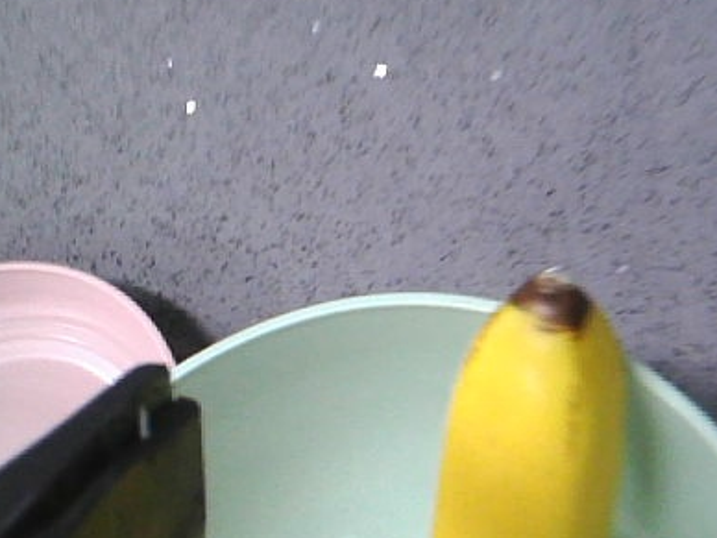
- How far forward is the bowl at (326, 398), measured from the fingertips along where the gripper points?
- 11.3cm
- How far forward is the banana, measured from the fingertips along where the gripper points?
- 5.6cm
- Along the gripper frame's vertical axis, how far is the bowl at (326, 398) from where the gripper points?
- down by 7.4cm
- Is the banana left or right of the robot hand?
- right
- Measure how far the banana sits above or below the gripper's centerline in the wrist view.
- down by 5.2cm
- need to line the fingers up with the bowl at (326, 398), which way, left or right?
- left
